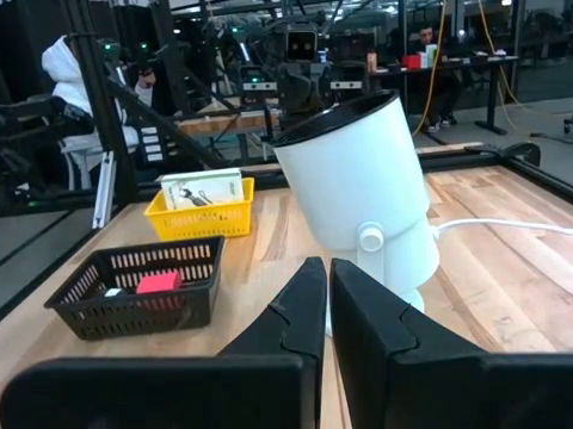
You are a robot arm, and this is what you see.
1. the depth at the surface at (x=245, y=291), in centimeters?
About 43.8cm.
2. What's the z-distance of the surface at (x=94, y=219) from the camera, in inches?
26.9in, roughly.
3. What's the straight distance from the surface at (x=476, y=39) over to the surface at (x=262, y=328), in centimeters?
I get 538.4cm.
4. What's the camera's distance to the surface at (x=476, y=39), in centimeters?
Estimated at 449.1cm.
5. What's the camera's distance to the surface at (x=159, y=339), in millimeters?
It's roughly 377mm from the lens.
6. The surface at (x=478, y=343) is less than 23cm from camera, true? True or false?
False.
